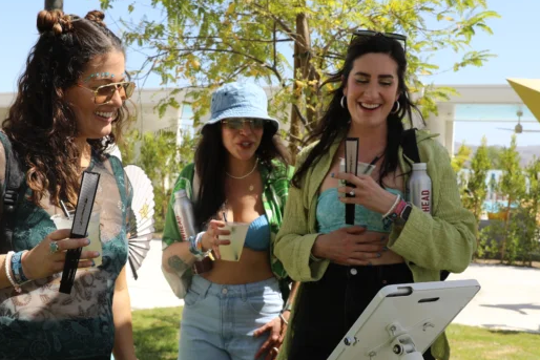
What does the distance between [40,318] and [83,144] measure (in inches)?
22.0

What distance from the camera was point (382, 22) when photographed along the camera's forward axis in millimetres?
5929

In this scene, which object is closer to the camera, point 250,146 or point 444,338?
point 444,338

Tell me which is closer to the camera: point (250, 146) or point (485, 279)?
point (250, 146)

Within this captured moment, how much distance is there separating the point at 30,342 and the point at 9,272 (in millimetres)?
220

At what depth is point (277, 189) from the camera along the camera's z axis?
3325 millimetres

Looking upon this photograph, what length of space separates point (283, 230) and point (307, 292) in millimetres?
270

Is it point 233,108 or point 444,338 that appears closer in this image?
point 444,338

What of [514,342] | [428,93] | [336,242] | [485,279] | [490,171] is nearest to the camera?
[336,242]

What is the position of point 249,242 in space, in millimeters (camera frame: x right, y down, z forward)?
(-84, 258, 3169)

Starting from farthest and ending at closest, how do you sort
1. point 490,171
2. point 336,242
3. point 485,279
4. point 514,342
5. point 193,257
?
point 490,171 > point 485,279 > point 514,342 > point 193,257 > point 336,242

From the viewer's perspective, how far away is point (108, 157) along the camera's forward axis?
8.11 feet

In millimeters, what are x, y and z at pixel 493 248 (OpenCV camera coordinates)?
(5360, 1647, 18766)

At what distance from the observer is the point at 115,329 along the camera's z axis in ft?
8.36

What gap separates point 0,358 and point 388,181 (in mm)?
1429

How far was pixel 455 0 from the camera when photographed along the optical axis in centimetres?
595

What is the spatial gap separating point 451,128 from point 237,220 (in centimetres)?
2124

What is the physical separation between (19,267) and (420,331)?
1.03 metres

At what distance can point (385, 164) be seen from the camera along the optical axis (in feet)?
9.15

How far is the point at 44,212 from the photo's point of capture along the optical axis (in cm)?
212

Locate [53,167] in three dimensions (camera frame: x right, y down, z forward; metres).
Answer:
(-0.60, -0.03, 2.16)

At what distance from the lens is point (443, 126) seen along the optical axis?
2329 cm

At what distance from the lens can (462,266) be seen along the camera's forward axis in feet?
8.61
